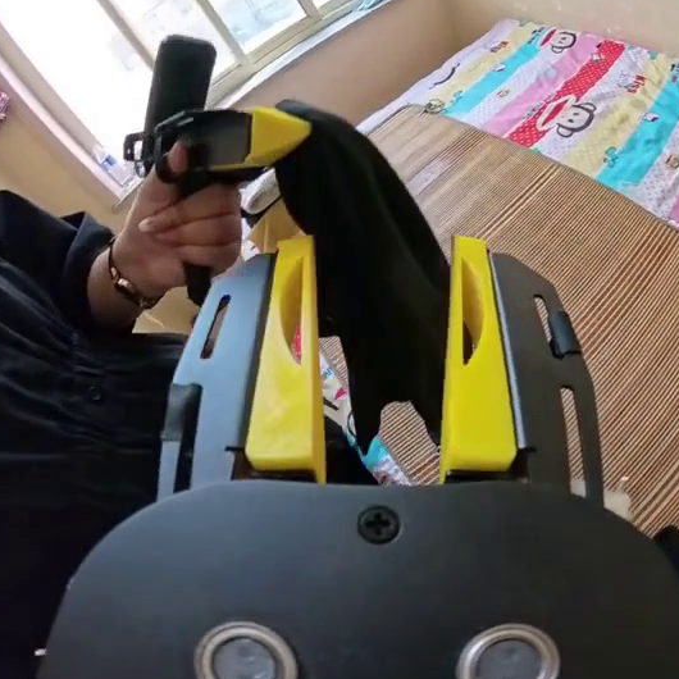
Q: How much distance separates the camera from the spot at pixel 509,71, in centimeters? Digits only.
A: 98.3
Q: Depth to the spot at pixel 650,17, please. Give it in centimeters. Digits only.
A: 56.5
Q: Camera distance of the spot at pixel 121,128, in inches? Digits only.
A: 52.0
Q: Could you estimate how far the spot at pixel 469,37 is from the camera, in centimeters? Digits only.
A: 134.2
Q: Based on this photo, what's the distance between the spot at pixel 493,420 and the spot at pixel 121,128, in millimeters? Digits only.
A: 1905
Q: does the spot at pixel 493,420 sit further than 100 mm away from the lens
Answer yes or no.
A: no
